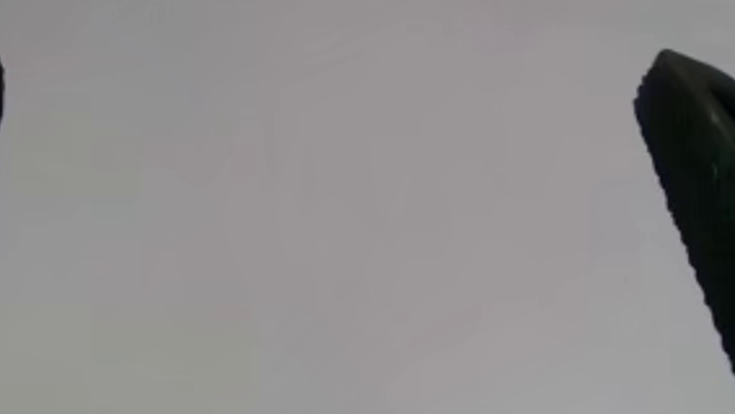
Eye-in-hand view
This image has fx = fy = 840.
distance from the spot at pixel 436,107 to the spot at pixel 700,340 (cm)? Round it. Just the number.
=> 13
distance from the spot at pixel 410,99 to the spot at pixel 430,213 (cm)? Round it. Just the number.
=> 6
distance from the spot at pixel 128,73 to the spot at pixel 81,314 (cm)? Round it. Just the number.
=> 12
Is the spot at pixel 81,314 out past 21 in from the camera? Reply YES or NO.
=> NO
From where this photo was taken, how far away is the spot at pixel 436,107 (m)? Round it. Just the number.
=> 0.35
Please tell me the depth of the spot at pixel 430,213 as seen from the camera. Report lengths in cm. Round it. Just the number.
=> 31
